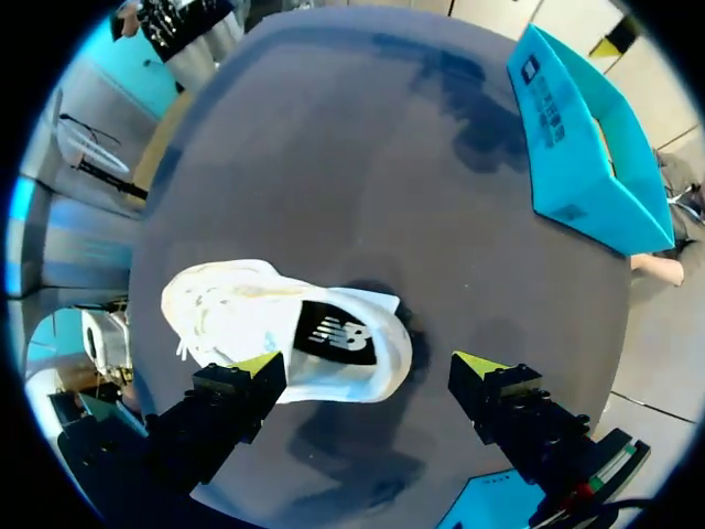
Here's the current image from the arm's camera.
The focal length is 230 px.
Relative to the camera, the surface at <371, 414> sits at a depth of 9 in.
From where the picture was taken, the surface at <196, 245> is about 10 in away.
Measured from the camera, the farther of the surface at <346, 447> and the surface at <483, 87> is the surface at <483, 87>.
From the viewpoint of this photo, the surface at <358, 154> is 10 in away.
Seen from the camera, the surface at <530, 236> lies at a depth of 10 in.
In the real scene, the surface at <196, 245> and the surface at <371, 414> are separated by 13 in, point to point.
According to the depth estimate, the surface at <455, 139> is 10 in from the camera.
